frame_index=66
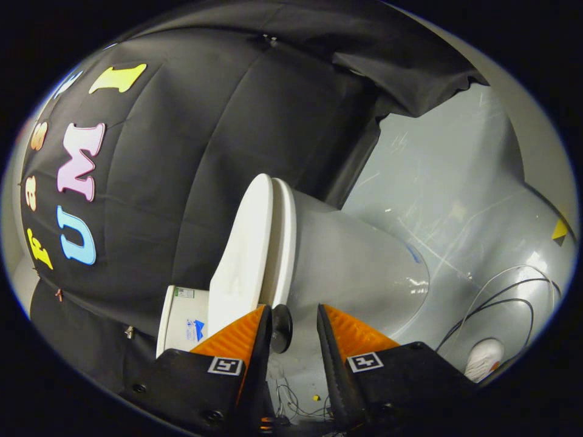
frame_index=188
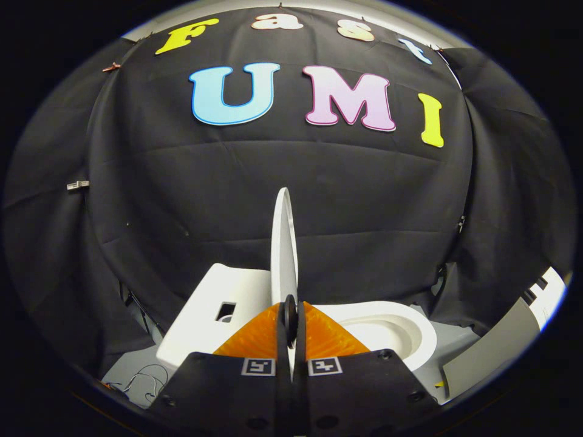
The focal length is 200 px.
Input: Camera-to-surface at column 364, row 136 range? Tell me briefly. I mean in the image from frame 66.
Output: 1011 millimeters from the camera.
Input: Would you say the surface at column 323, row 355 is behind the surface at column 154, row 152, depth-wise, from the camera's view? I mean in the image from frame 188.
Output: no
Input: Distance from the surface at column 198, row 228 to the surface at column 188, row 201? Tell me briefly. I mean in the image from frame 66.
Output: My estimate is 147 millimeters.
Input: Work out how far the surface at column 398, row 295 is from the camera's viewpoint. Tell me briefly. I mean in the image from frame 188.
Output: 1098 millimeters or so.
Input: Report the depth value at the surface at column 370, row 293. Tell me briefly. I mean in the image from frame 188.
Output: It's roughly 1033 millimeters from the lens.
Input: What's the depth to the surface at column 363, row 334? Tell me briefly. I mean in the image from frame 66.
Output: 92 millimeters.
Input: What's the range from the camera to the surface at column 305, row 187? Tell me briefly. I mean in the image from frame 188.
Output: Depth: 723 millimeters.
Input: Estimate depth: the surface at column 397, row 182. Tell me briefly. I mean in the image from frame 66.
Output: About 770 millimeters.
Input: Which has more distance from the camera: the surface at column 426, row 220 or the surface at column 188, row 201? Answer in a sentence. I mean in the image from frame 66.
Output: The surface at column 188, row 201 is the more distant one.
